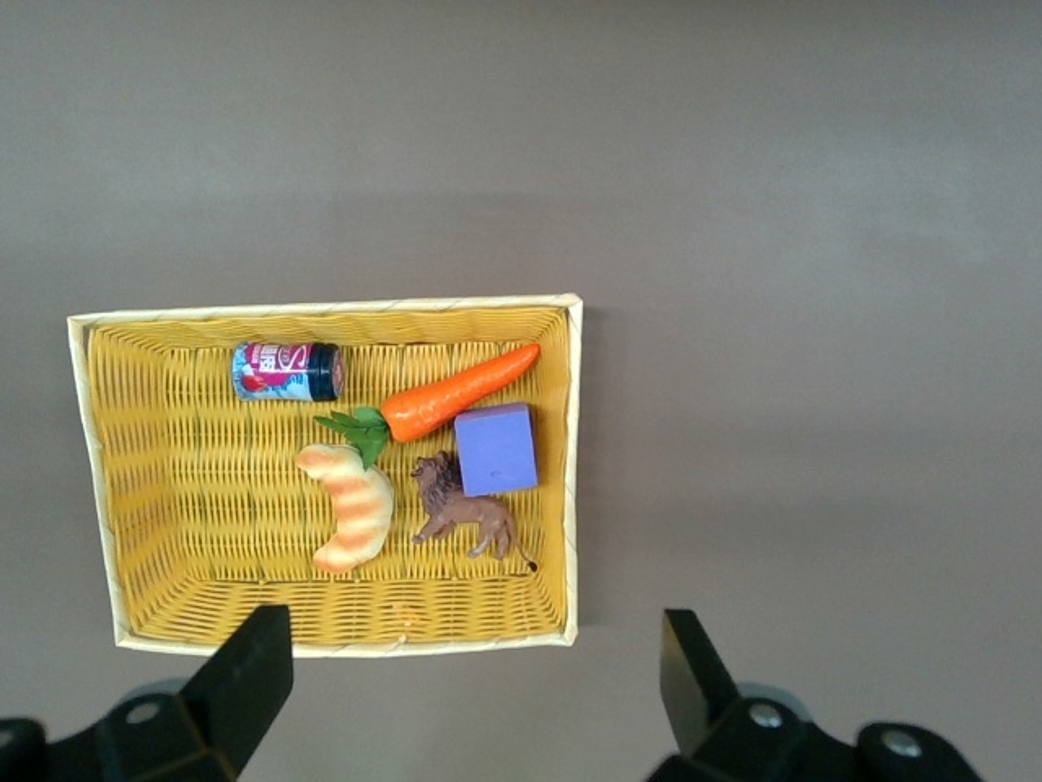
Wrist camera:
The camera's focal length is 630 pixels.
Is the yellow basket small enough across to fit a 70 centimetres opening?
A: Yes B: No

A

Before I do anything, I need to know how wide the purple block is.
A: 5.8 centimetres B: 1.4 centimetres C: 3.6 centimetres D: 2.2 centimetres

A

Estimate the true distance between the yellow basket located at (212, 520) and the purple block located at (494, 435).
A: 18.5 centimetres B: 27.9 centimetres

B

